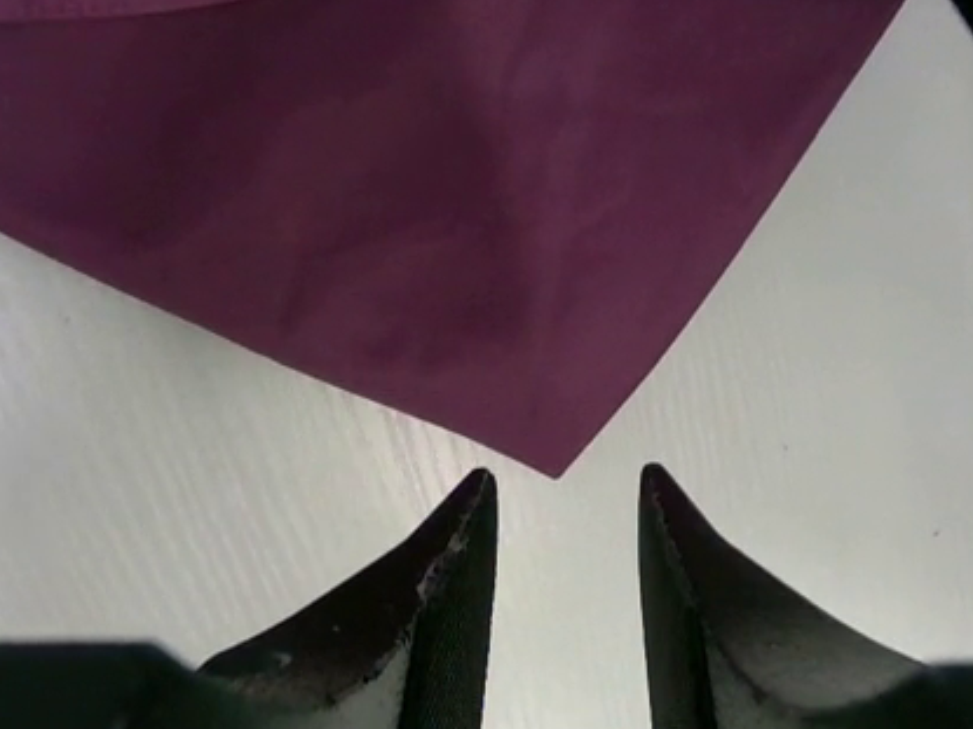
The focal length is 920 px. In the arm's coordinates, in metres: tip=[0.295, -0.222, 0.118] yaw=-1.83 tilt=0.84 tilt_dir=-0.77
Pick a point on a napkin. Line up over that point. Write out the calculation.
Napkin: pixel (395, 106)
Spot straight below the gripper: (365, 373)
Gap right in the image ≈ 0.010 m
Gap up in the image ≈ 0.069 m
Image right, in the arm's axes = (cos(yaw), sin(yaw)) = (cos(-1.83), sin(-1.83)) = (-0.256, -0.967)
Image up, in the arm's axes = (-sin(yaw), cos(yaw)) = (0.967, -0.256)
Move = gap right × image right + gap up × image up = 0.010 × (-0.256, -0.967) + 0.069 × (0.967, -0.256) = (0.064, -0.027) m
New position = tip + move = (0.295, -0.222) + (0.064, -0.027) = (0.359, -0.249) m
Distance to move = √(0.064² + (-0.027)²) = 0.069 m
Already lined up (within 0.02 m)? 0.069 ≥ 0.02, so no
